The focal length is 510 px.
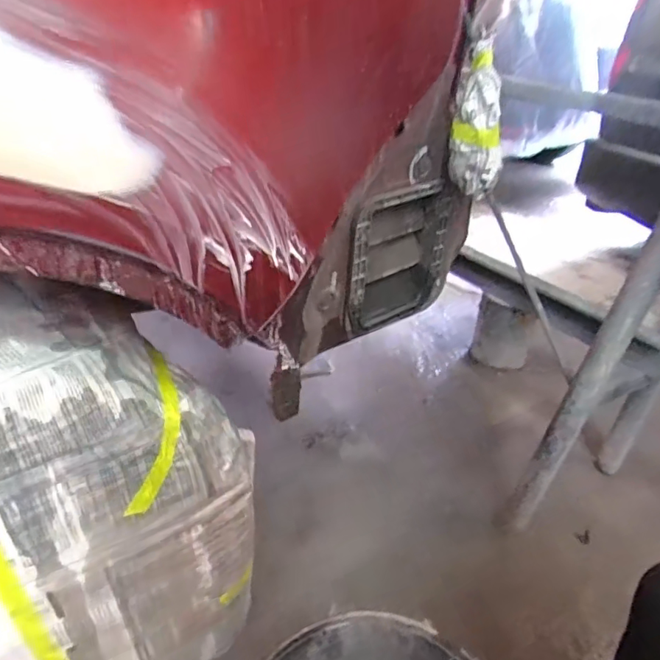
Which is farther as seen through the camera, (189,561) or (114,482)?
(189,561)

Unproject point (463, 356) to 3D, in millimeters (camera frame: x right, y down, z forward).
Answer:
(390, 76, 1481)

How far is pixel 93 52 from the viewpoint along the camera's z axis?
0.287 metres

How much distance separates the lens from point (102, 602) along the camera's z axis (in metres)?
0.485

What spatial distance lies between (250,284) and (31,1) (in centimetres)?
21.1

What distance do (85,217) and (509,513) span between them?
1.030 m

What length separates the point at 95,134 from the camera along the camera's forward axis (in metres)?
0.292

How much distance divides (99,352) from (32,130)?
19.8 cm

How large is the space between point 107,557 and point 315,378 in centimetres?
91.9

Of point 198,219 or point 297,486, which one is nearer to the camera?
point 198,219

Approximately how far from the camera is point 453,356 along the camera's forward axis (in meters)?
1.484

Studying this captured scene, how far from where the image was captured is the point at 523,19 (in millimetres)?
1967

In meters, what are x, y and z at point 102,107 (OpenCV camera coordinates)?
(-0.131, -0.128, 0.292)

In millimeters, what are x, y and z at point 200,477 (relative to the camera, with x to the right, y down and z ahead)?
(-122, 139, 478)

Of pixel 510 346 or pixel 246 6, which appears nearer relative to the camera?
pixel 246 6

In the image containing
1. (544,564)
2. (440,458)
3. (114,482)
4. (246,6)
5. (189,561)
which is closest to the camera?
(246,6)

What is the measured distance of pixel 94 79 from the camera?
0.287m

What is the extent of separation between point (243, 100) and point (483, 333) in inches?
47.06

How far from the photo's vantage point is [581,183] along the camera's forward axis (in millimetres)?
1932

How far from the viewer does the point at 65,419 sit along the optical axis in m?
0.383

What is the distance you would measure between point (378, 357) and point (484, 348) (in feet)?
0.999

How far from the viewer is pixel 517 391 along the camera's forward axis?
127.1 centimetres

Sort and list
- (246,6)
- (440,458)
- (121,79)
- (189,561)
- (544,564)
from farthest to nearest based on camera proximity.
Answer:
(440,458) > (544,564) > (189,561) > (246,6) > (121,79)
